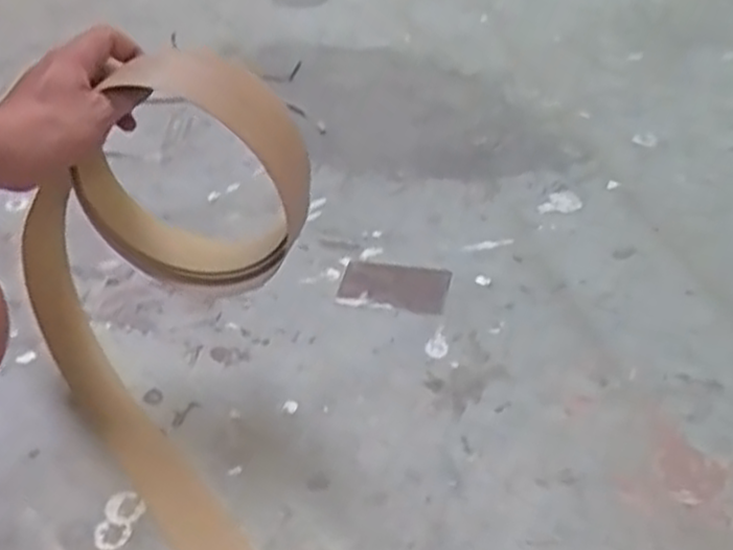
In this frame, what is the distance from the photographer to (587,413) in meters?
0.753

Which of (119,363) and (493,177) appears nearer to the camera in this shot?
(119,363)

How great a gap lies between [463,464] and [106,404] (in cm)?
33.6

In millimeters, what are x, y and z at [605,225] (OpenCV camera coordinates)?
(292, -61, 993)

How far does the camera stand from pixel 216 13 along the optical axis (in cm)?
154.7

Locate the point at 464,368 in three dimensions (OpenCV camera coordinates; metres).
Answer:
(0.098, 0.093, 0.818)

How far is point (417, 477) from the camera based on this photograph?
704 mm

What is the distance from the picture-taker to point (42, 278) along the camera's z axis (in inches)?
30.47

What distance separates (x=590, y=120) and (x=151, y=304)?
0.666 metres

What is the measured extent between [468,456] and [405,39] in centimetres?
86.6

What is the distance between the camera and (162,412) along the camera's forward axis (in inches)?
30.54

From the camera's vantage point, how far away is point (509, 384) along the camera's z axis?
794 mm

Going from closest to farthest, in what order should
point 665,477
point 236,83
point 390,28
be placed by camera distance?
point 236,83 < point 665,477 < point 390,28

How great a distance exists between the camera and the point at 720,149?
1061 mm

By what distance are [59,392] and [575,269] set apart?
1.824 ft

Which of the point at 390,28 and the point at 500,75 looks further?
the point at 390,28

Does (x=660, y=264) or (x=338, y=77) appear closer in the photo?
(x=660, y=264)

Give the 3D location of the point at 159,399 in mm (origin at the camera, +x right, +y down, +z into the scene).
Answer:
(-196, 118, 789)

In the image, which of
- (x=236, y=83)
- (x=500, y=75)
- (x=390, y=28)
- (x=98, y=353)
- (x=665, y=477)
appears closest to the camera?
(x=236, y=83)

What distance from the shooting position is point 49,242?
2.478ft

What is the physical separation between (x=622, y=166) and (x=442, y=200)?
9.73 inches

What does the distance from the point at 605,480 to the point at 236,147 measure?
26.21 inches

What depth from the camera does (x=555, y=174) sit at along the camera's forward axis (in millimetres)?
1050
